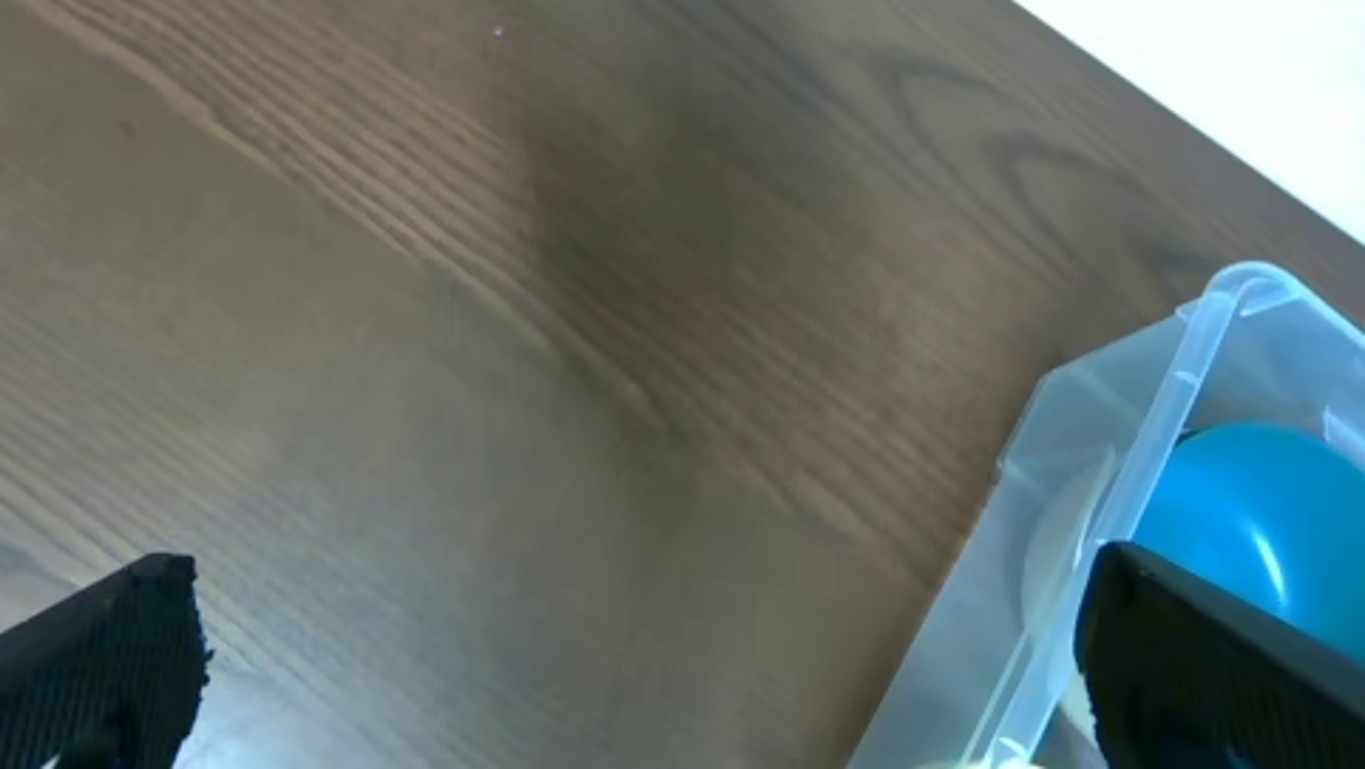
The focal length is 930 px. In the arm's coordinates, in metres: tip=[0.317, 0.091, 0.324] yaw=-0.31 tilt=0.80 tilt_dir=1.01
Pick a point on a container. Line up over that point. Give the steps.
Container: at (1255, 356)
Spot straight below the gripper: (426, 570)
Offset right in the image: about 0.349 m
Offset up in the image: about 0.094 m
Image right, in the arm's axes = (cos(yaw), sin(yaw)) = (cos(-0.31), sin(-0.31)) = (0.952, -0.305)
Image up, in the arm's axes = (-sin(yaw), cos(yaw)) = (0.305, 0.952)
Move = offset right * image right + offset up * image up = 0.349 * (0.952, -0.305) + 0.094 * (0.305, 0.952) = (0.361, -0.017) m
Goal = tip + move = (0.317, 0.091) + (0.361, -0.017) = (0.678, 0.074) m
Length of the move = sqrt(0.361^2 + (-0.017)^2) = 0.361 m
Lined up to begin with (within 0.02 m)? 0.361 >= 0.02, so no
